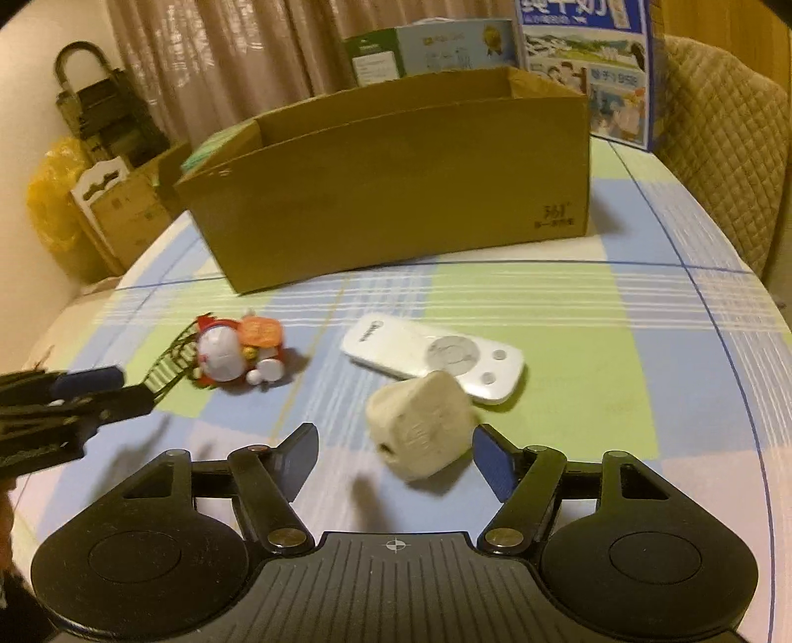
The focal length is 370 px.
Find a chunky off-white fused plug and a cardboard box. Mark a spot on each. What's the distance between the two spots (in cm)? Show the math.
Chunky off-white fused plug: pixel (421, 420), depth ≈ 13.9 cm
Cardboard box: pixel (419, 166), depth ≈ 25.0 cm
Offset across the image ≈ 15.9 cm
Depth offset = 25.0 − 13.9 = 11.1 cm
Distance = √(offset across the image² + depth offset²) = √(15.9² + 11.1²) = 19.4 cm
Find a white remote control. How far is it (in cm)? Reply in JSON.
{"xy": [400, 346], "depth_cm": 23.1}
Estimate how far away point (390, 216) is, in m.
0.283
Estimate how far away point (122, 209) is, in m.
1.002
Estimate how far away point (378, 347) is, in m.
0.234
